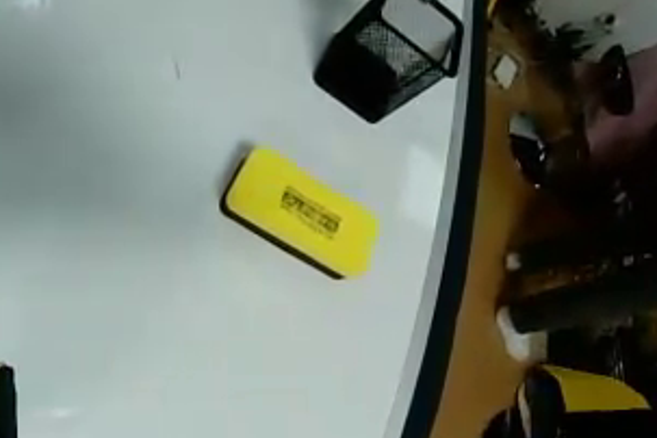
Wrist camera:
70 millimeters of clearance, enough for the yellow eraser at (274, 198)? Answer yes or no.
yes
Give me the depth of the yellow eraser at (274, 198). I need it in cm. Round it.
30
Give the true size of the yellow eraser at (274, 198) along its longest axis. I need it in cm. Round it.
11
